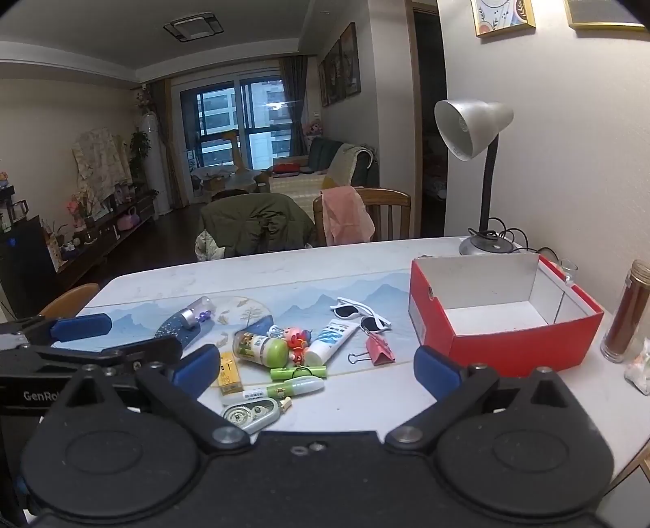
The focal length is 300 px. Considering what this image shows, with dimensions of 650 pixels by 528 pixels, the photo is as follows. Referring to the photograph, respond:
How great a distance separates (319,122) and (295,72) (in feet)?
3.232

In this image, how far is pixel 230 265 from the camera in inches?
31.82

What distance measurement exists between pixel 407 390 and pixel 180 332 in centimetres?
43.3

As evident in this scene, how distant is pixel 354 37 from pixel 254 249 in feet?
7.118

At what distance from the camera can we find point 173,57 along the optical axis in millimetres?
3399

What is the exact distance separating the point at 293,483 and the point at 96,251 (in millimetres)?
3619

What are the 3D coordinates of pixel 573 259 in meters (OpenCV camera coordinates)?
(0.716, -0.051, 0.627)

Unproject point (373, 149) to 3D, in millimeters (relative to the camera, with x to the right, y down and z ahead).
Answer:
(430, -1030, 2246)

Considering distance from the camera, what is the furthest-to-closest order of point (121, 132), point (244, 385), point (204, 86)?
point (204, 86), point (121, 132), point (244, 385)

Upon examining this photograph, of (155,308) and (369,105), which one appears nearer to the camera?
(155,308)

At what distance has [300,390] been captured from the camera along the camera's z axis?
0.399m

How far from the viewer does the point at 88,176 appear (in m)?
2.708

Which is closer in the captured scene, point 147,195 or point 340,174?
point 340,174

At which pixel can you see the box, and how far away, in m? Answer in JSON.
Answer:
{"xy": [508, 337], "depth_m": 0.318}

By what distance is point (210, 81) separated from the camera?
4081 millimetres

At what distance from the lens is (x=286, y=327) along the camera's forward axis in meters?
0.548

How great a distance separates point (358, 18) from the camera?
1.835 m

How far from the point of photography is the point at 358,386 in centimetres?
41.3
